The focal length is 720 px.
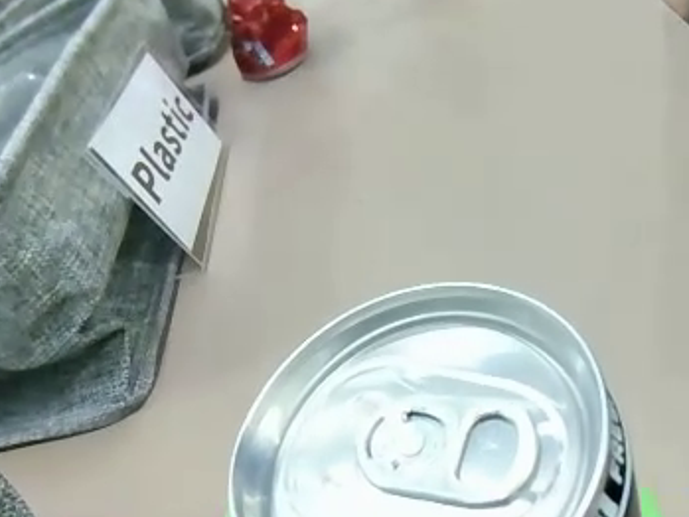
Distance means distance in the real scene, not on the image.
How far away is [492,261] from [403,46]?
0.235 meters

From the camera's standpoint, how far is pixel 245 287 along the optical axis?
0.333 meters

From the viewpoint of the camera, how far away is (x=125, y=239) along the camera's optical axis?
332 mm

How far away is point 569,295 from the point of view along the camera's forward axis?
26.8 centimetres

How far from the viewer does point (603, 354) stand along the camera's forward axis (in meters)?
0.242

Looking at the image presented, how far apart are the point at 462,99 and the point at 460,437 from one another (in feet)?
1.098

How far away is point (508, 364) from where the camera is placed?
0.096 meters

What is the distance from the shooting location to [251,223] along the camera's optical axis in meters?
0.370

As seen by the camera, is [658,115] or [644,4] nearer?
[658,115]

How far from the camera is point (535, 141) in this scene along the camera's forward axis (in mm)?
349

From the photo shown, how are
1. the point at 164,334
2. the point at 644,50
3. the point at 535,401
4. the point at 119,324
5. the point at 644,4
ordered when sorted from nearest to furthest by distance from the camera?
the point at 535,401
the point at 119,324
the point at 164,334
the point at 644,50
the point at 644,4

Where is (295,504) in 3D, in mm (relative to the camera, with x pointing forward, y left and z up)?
(94, 7, -33)

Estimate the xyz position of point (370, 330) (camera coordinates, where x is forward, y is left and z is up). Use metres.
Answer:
(0.108, -0.004, -0.011)

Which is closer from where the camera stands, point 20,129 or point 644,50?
point 20,129

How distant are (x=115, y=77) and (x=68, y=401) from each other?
0.163m

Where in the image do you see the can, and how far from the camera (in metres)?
(433, 470), 0.090 metres

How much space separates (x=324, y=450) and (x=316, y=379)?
1.2cm

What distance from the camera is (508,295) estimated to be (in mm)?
100
